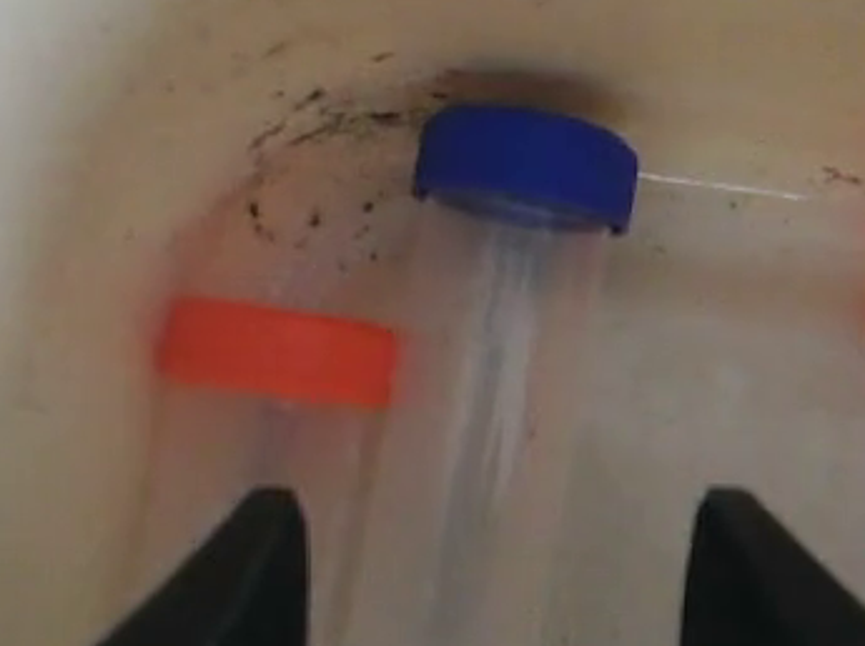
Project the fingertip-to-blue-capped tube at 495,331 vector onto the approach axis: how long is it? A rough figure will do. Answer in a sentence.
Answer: Along the tool axis, the blue-capped tube at 495,331 sits beyond the tool tip by 3 inches.
